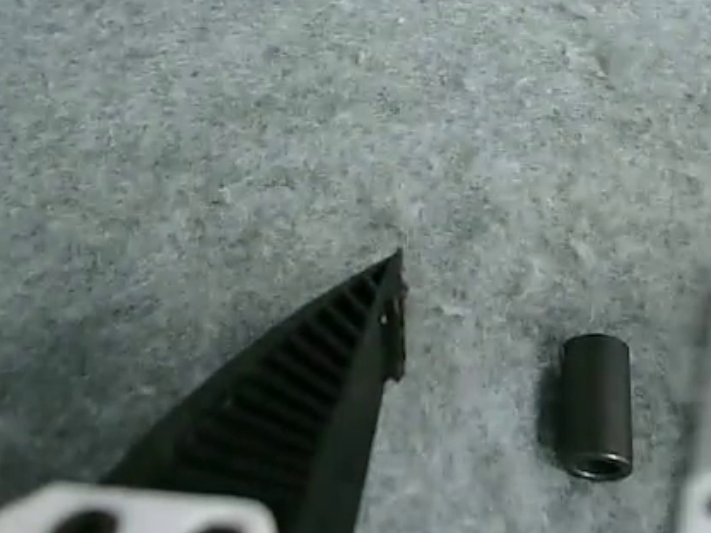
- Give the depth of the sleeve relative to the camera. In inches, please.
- Maybe 7.5 in.
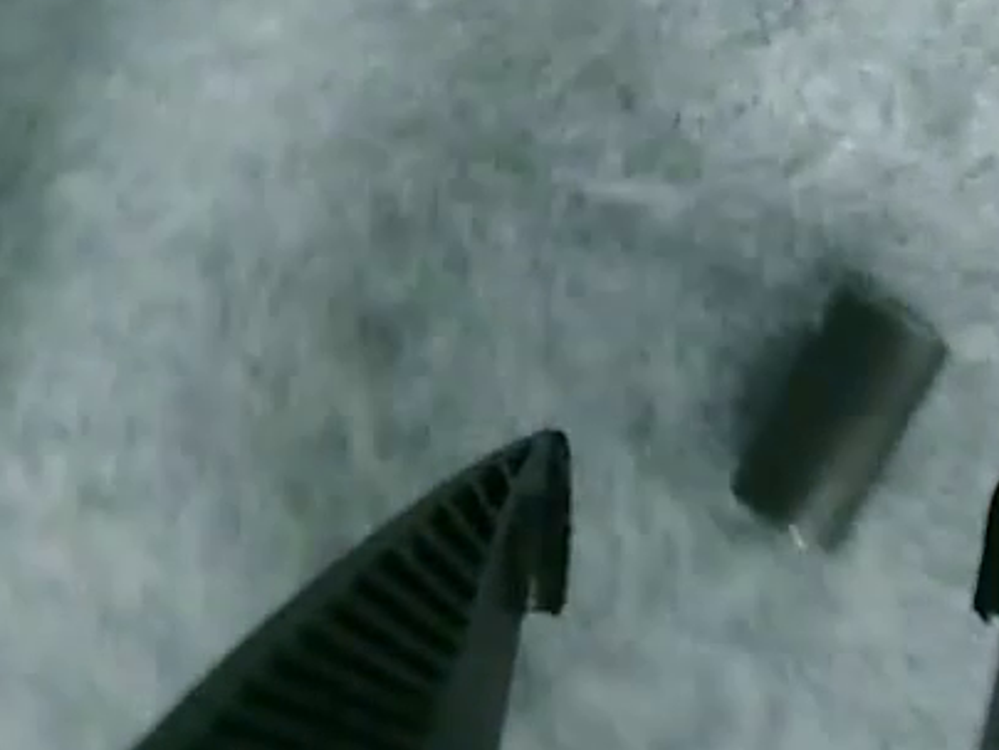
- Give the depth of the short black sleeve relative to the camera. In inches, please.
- Maybe 6.0 in.
